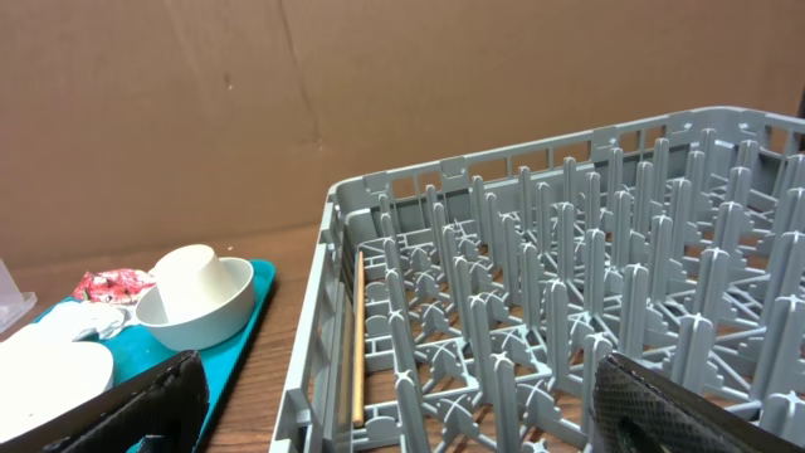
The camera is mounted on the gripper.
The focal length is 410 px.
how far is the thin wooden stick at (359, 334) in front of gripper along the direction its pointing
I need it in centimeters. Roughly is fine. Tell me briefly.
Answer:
21 cm or so.
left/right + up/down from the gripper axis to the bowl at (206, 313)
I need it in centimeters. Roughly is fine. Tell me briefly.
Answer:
Move the gripper 18 cm left and 16 cm down.
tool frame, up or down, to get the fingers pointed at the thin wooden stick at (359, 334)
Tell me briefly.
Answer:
Move down.
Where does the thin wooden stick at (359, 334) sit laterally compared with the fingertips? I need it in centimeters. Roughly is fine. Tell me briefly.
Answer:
About 4 cm left.
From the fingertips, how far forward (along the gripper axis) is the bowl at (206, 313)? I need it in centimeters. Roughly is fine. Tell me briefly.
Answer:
Roughly 24 cm ahead of the tips.
